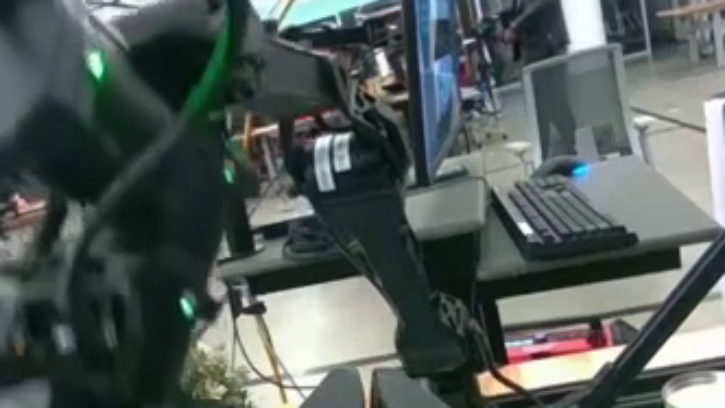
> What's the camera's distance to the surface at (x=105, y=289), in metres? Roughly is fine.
0.24
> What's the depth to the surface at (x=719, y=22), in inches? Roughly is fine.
200
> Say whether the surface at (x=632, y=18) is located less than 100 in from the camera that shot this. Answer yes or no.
No.
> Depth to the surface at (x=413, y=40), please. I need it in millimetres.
1044
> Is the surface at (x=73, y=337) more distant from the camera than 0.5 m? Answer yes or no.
No.
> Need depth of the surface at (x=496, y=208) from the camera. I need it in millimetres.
1402
